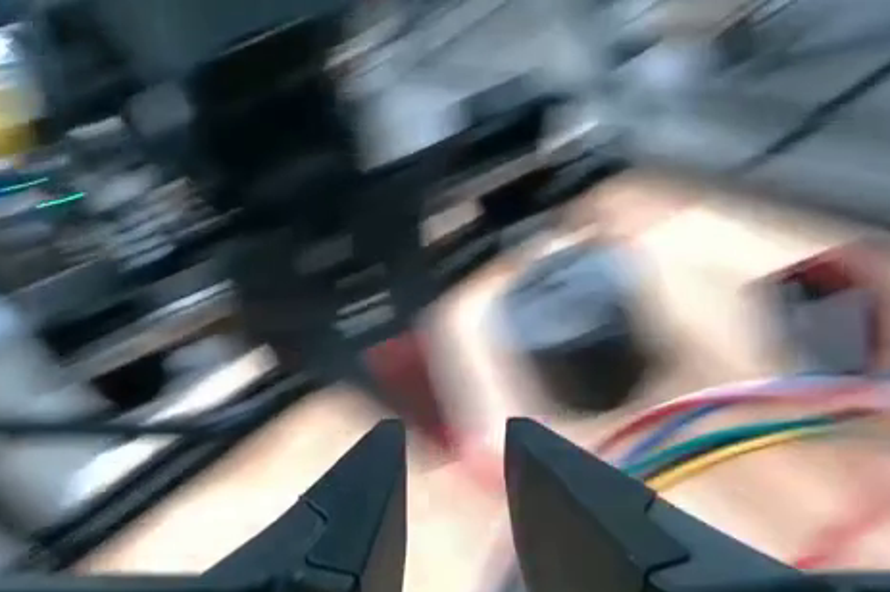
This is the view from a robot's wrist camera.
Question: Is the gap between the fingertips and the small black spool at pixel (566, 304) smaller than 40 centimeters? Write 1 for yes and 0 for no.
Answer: 1

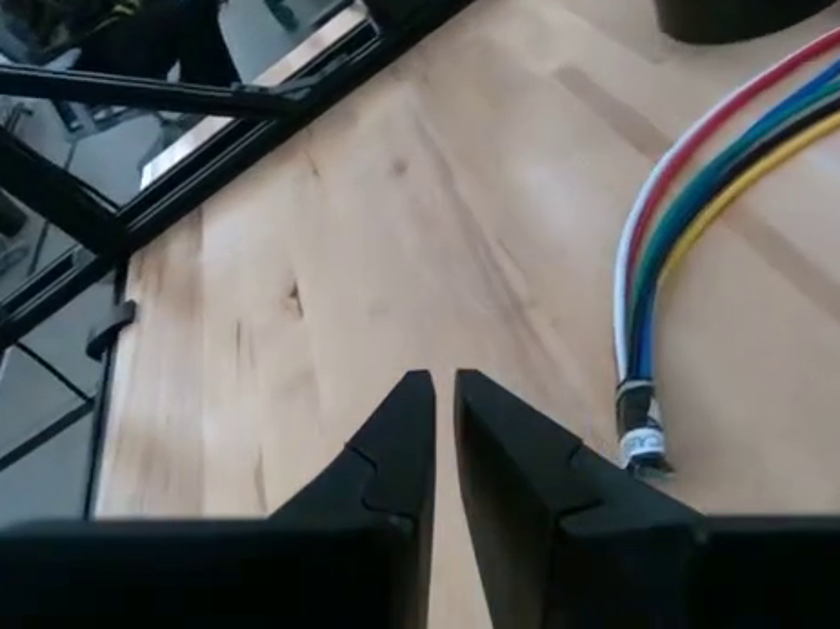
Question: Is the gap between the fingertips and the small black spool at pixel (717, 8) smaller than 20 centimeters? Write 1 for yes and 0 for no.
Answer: 0

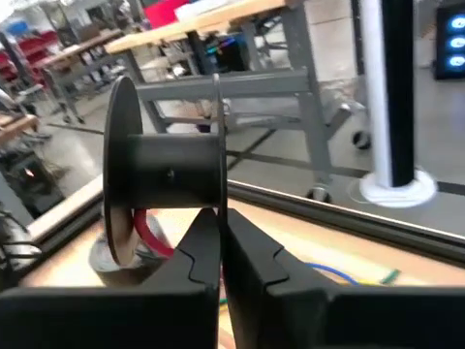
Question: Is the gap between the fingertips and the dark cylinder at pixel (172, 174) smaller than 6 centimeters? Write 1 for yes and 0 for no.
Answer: 1

